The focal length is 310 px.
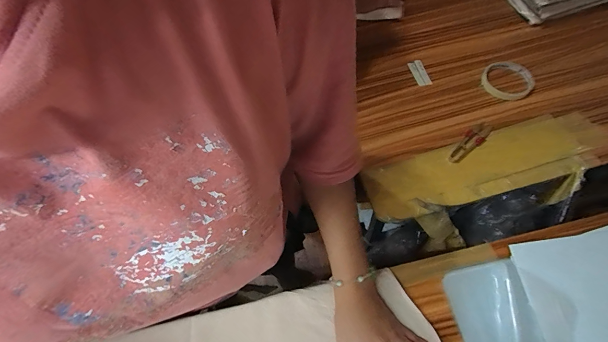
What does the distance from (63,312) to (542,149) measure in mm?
635

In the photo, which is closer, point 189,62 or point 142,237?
point 189,62

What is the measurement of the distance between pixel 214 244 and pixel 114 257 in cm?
6.4

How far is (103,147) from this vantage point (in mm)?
163

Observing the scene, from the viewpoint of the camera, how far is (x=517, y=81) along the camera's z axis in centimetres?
56.1

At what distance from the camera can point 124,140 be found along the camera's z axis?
167 mm

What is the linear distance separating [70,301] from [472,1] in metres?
0.86

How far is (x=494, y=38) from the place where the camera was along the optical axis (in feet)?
2.06

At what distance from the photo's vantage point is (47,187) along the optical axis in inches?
6.86

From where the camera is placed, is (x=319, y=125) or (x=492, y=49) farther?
(x=492, y=49)

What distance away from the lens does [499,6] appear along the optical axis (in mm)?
677

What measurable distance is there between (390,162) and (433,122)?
11.5 centimetres

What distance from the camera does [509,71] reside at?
1.884 ft

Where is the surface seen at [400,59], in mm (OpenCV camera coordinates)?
(195, -226, 623)

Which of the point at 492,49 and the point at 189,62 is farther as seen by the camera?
the point at 492,49

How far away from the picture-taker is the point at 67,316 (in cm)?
21.0

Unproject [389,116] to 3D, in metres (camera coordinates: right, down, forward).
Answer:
(0.156, -0.098, 0.559)

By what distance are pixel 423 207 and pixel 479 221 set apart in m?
0.14

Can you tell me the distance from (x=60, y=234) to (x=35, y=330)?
0.06 meters

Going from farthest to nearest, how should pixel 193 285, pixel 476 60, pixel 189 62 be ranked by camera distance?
1. pixel 476 60
2. pixel 193 285
3. pixel 189 62

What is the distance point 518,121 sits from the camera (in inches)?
21.13

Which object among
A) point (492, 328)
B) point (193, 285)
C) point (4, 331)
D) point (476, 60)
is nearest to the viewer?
point (4, 331)

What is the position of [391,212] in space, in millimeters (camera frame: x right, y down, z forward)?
(133, 63, 472)
